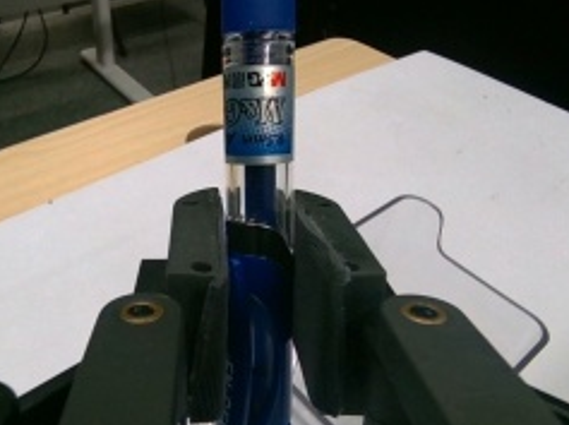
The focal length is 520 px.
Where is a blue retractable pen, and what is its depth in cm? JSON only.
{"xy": [267, 22], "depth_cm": 9.0}
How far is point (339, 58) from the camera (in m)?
0.526
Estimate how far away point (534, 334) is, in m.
0.161
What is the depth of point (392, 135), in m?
0.393
